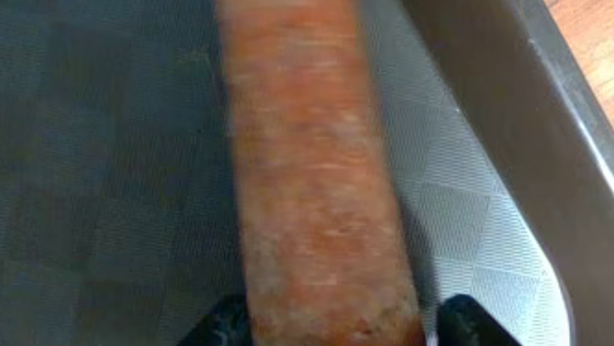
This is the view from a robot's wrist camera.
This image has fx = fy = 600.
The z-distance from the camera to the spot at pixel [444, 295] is 10.3 cm.
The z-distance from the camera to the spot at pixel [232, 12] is 8.8 cm.
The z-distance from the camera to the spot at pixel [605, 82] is 10.3 cm.
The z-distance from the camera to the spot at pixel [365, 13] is 9.5 cm.
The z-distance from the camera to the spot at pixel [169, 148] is 9.5 cm.
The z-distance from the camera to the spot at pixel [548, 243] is 10.2 cm.
